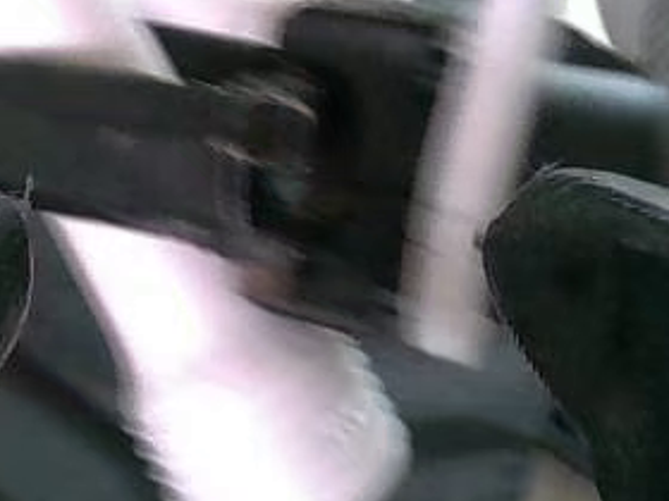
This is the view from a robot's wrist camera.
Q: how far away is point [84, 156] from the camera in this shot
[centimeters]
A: Approximately 14.1 cm.
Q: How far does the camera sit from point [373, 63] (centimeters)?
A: Approximately 14.5 cm.
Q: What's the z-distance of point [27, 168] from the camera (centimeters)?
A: Approximately 14.2 cm.
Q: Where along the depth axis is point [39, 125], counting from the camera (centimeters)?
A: Approximately 14.1 cm.
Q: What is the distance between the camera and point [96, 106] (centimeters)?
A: Approximately 13.9 cm.
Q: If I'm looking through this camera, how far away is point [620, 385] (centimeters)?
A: Approximately 8.6 cm.
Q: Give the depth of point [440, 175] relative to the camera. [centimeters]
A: Approximately 14.4 cm.
